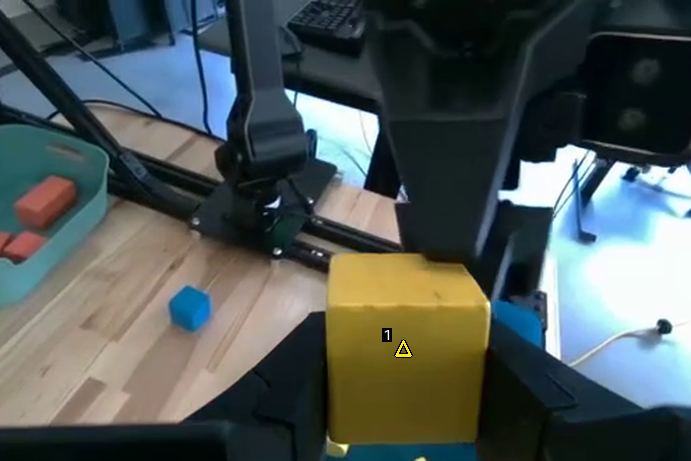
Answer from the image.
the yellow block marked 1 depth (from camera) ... 8 cm
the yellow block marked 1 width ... 3 cm
